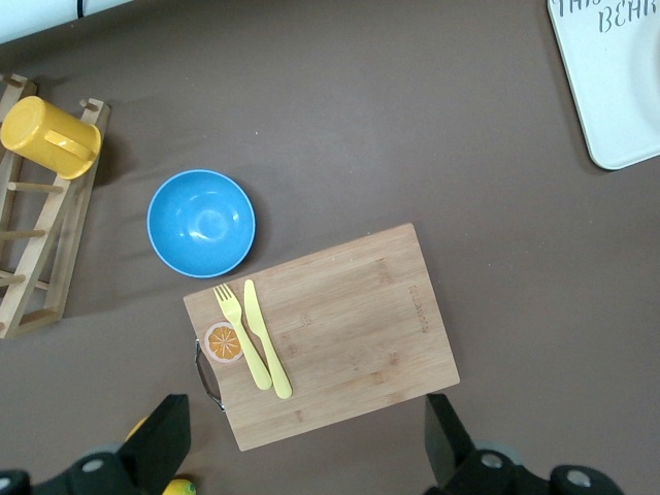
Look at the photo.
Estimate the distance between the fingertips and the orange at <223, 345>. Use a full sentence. Distance from the claw tips to the orange at <223, 345> is estimated at 16.2 inches.
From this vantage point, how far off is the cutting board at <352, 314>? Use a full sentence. The cutting board at <352, 314> has a depth from the camera of 21.5 inches.
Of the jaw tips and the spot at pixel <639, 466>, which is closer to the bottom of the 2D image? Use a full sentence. The spot at pixel <639, 466> is closer to the bottom edge than the jaw tips.
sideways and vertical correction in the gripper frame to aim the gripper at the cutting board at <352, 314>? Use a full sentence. Aligning the claw with the cutting board at <352, 314> in the end effector's frame takes 1.4 inches to the right and 2.2 inches down.
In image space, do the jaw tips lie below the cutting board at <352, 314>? Yes.
